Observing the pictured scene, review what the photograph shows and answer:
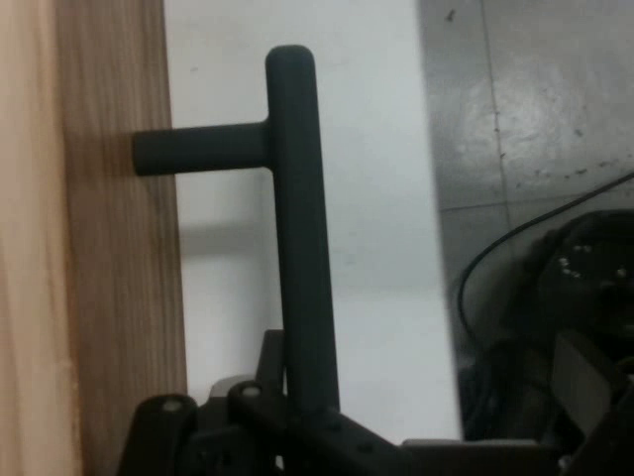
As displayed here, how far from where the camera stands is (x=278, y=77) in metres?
0.147

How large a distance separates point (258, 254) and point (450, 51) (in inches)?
25.04

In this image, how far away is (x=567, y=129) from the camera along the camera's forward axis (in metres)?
0.795

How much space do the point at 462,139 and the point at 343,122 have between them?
57.1 centimetres

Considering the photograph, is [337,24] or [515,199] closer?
[337,24]

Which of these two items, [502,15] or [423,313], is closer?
[423,313]

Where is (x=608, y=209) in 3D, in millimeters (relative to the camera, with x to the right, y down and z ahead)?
(376, -36, 782)

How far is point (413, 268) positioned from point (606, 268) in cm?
49.8

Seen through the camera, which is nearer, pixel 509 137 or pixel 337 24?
pixel 337 24

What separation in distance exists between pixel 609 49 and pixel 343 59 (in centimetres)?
68.7

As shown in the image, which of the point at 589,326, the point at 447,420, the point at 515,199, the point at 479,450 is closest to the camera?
the point at 479,450

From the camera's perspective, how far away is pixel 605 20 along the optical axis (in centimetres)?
80.7

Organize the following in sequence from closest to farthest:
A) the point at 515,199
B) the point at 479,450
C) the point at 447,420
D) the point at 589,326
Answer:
1. the point at 479,450
2. the point at 447,420
3. the point at 589,326
4. the point at 515,199

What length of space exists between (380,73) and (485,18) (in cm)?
62.2

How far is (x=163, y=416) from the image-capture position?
0.116 metres

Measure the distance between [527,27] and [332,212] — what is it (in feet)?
2.199

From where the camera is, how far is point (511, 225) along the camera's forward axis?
0.783 m

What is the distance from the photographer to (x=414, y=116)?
0.256 metres

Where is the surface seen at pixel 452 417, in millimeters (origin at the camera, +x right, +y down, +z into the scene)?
(55, 74, 248)

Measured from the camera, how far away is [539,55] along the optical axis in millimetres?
801

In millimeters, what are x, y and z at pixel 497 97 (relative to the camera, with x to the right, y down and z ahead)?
(238, -185, 796)

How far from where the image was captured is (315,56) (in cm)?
25.8

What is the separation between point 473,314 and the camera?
2.537ft
